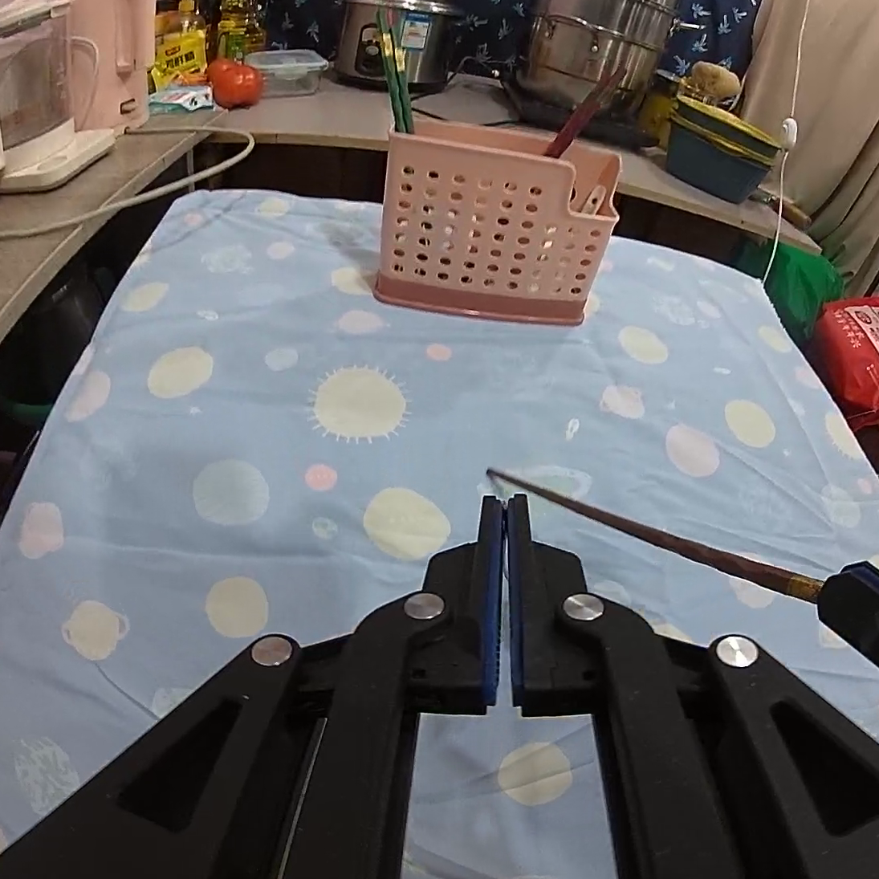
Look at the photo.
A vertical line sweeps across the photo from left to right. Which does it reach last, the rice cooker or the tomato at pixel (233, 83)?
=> the rice cooker
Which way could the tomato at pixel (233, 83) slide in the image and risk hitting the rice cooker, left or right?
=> right
